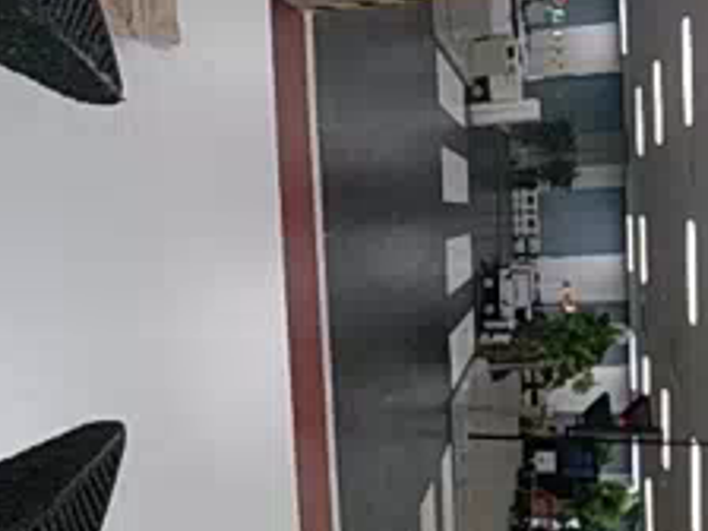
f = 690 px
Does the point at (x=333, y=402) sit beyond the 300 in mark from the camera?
no
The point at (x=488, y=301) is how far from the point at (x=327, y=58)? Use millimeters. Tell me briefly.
The distance of the point at (x=327, y=58) from the point at (x=488, y=301) is about 6633 mm.
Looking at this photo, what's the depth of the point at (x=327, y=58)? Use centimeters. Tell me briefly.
In this image, the depth of the point at (x=327, y=58) is roughly 342.9 cm.
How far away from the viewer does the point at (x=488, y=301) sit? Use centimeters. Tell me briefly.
Measured from the camera, the point at (x=488, y=301) is 955.5 cm away.
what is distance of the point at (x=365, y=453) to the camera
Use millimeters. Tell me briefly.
In camera coordinates, the point at (x=365, y=453) has a depth of 3779 mm.
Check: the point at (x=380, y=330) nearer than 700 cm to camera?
yes
